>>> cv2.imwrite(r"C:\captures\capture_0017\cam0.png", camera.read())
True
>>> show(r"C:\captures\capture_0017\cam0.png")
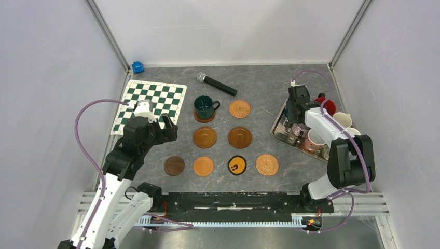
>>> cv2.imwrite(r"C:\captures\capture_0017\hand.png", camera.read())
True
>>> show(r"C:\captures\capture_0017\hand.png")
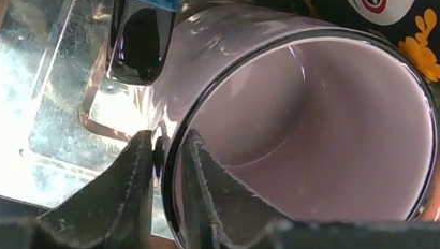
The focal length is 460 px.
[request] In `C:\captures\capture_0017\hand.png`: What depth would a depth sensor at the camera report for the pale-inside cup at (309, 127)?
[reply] Approximately 20.1 centimetres.
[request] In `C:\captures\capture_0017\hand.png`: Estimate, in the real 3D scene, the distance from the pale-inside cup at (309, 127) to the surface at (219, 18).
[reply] Approximately 6.4 centimetres.
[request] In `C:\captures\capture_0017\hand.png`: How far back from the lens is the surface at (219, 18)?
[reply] Approximately 16.7 centimetres.
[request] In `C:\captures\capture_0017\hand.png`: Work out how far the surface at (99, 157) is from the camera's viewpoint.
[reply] Approximately 21.6 centimetres.
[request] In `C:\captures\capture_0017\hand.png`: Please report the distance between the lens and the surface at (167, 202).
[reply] Approximately 13.5 centimetres.
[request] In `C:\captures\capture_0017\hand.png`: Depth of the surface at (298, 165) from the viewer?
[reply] Approximately 19.7 centimetres.
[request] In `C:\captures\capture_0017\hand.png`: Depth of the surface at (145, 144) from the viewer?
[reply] Approximately 12.7 centimetres.
